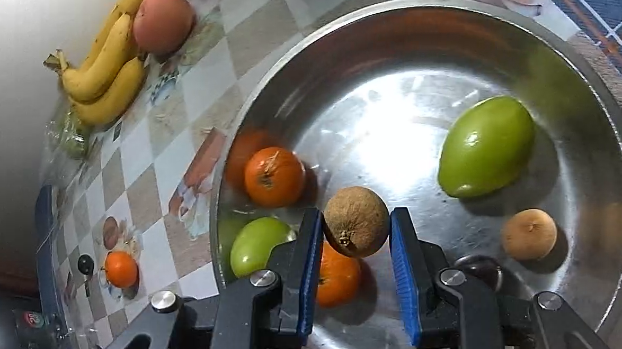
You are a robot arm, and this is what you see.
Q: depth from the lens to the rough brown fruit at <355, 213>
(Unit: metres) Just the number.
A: 0.111
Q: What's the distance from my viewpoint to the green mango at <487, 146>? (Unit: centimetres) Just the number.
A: 12.9
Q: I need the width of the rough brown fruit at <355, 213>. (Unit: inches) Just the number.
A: 0.9
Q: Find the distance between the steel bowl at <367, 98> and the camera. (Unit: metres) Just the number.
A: 0.199
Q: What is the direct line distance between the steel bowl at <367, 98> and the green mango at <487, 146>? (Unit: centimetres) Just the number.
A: 8.9
